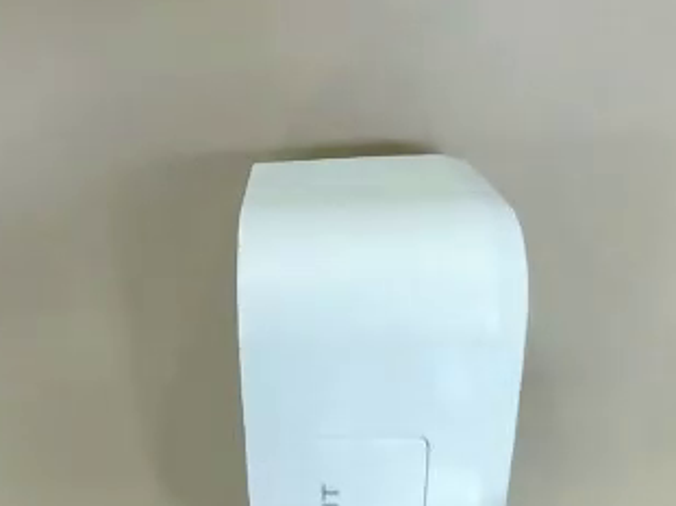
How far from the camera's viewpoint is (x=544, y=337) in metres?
0.206

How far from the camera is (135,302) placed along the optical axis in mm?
192

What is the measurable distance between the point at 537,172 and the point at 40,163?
12.1 centimetres

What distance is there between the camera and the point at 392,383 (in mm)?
128

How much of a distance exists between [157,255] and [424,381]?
8.7 cm

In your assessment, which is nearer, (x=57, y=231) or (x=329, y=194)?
(x=329, y=194)

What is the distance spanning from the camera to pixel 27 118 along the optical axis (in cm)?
17.6

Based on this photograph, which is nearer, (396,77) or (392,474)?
(392,474)

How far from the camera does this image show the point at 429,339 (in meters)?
0.126

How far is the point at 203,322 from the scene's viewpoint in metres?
0.196

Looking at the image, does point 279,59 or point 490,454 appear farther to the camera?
point 279,59

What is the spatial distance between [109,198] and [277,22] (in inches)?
2.25

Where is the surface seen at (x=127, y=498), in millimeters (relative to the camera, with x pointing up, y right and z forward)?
(-68, -60, 209)

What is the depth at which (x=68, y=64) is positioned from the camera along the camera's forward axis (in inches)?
6.82

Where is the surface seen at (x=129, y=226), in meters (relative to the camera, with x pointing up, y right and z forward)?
(0.007, -0.050, 0.186)

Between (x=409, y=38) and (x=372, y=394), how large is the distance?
0.299ft

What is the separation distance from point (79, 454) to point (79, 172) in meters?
0.078

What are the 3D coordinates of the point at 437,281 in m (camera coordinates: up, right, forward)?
(-0.004, 0.016, 0.125)

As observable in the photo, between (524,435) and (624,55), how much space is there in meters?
0.108

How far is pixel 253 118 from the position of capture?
0.597 feet

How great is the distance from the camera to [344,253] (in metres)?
0.125
